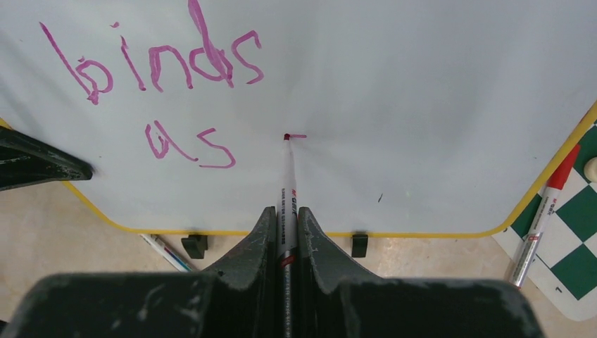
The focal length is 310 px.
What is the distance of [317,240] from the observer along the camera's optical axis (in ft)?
0.313

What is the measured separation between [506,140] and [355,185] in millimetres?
95

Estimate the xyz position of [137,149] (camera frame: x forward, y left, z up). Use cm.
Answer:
(20.4, 10.9, 1.4)

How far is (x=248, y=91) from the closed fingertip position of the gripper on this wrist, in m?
0.068

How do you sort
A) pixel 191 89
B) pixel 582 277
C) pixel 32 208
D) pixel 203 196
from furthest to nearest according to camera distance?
pixel 32 208 > pixel 582 277 > pixel 203 196 > pixel 191 89

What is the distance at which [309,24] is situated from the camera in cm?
13.4

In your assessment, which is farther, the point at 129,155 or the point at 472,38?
the point at 129,155

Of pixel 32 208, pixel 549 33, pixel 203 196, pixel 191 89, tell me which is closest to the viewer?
pixel 549 33

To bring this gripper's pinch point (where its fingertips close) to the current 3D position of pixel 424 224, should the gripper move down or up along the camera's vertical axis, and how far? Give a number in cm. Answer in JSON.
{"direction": "down", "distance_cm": 2.3}

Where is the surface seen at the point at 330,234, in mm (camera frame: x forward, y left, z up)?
(268, -28, -56)

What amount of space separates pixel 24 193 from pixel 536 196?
1.691ft

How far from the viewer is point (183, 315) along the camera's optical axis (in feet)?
0.099

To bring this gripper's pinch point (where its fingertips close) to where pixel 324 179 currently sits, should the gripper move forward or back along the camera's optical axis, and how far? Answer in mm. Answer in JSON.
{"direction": "forward", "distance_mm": 64}

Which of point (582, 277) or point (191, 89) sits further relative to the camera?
point (582, 277)

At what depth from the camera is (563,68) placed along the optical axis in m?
0.140

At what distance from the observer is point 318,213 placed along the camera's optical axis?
244 millimetres

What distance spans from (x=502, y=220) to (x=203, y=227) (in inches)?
9.78

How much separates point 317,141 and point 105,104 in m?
0.127

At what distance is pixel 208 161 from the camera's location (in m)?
0.209

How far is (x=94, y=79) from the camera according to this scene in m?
0.165

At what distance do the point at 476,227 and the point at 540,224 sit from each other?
2.95 inches

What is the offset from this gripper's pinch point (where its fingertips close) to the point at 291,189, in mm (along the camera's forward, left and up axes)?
(1, -1, 11)

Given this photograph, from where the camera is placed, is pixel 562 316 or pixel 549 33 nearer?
pixel 549 33

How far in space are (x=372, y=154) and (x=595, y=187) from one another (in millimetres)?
234

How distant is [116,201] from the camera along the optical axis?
254 mm

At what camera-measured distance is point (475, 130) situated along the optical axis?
0.562 ft

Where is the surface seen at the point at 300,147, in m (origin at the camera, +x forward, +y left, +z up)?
(0.192, -0.001, 0.015)
